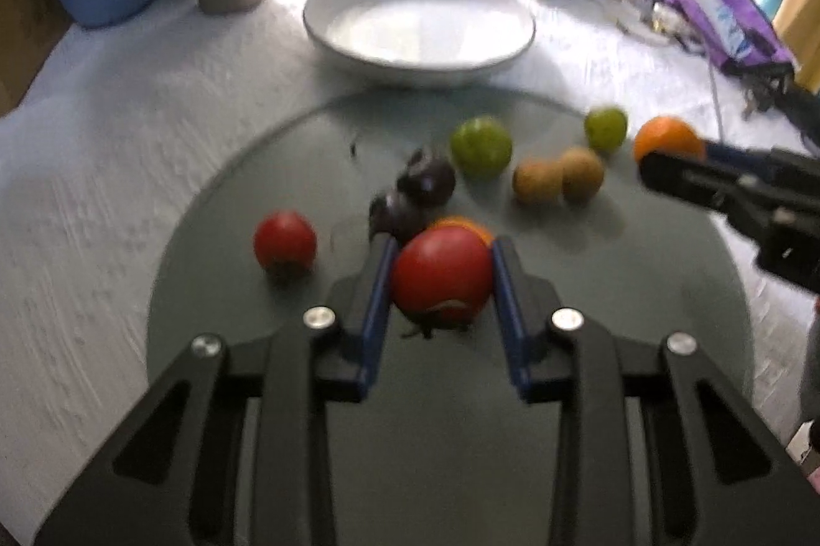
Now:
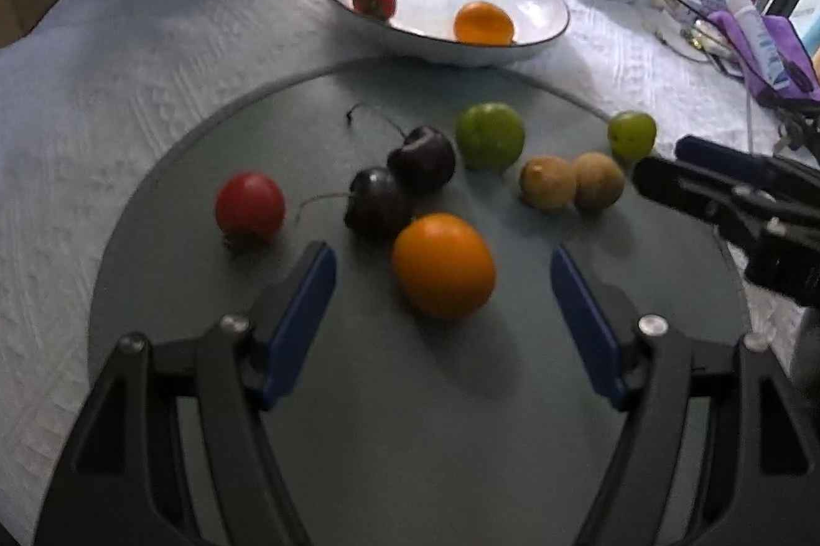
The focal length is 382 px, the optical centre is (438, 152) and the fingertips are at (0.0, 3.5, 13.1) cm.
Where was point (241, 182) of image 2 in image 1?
[274, 220]
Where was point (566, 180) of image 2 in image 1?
[553, 177]
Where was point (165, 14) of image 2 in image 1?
[155, 71]
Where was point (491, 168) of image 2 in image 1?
[487, 176]
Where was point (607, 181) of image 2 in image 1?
[588, 173]
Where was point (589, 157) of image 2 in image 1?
[570, 152]
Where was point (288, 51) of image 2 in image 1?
[283, 93]
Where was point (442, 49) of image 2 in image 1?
[426, 74]
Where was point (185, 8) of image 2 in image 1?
[175, 62]
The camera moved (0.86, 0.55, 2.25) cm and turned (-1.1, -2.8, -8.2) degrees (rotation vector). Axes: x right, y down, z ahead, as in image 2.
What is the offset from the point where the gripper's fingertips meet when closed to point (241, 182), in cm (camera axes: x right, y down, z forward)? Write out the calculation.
In image 1: (274, 220)
Lens distortion: too large to triangulate
Estimated depth ≈ 12.3 cm
Right of the camera ≈ -7.0 cm
Down from the camera ≈ 1.1 cm
From the fingertips = (right, down, depth) − fingertips = (-7.0, 1.1, 12.3) − (0.0, 3.5, 13.1) = (-7.0, -2.4, -0.8) cm
If I closed now, would that point be between the fingertips? no
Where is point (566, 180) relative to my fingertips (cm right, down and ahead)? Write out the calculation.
In image 1: (553, 177)
Lens distortion: small
With the camera's turn undone = (553, 177) rotated by (1.1, 2.8, 8.2) degrees = (569, 188)
Parallax in y = 188 − 180 = 8 px, too small to triangulate
Estimated depth ≈ 15.8 cm
Right of the camera ≈ 5.5 cm
Down from the camera ≈ 1.2 cm
From the fingertips = (right, down, depth) − fingertips = (5.5, 1.2, 15.8) − (0.0, 3.5, 13.1) = (5.5, -2.3, 2.7) cm
If I closed now, would that point be between the fingertips? no
